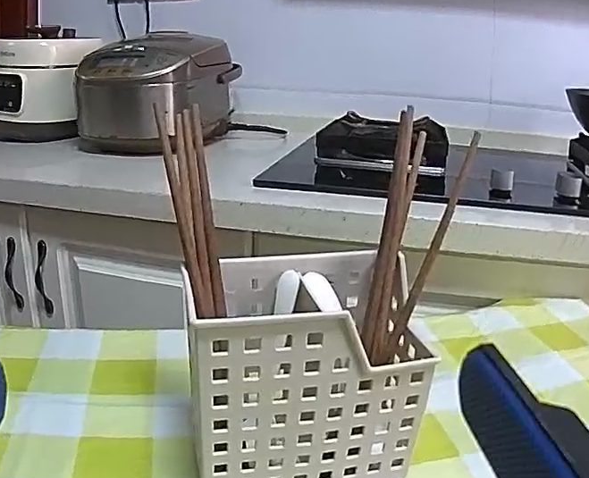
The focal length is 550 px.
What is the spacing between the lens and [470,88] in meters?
1.128

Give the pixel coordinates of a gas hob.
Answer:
[504,183]

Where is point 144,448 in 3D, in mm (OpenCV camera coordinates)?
(-107, 156, 378)

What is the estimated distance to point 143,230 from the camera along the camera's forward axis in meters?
0.755

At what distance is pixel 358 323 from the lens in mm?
380

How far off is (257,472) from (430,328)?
1.026ft

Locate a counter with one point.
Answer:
(57, 156)

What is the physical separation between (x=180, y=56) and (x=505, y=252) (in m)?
0.629

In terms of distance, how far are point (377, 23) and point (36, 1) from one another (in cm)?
90.3

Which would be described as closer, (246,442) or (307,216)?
(246,442)

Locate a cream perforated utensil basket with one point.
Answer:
[307,411]

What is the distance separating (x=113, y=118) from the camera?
0.916m

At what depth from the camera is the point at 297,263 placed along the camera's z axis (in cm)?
36.0

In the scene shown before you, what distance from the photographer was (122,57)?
0.905m

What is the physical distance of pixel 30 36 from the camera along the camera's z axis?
1.037 metres

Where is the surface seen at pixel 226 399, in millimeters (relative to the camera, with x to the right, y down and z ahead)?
(-36, 89, 294)

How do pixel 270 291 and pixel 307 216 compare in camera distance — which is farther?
pixel 307 216

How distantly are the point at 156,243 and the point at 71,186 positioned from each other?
0.148 m

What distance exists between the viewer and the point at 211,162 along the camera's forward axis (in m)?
0.893

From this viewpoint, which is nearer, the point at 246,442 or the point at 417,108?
the point at 246,442
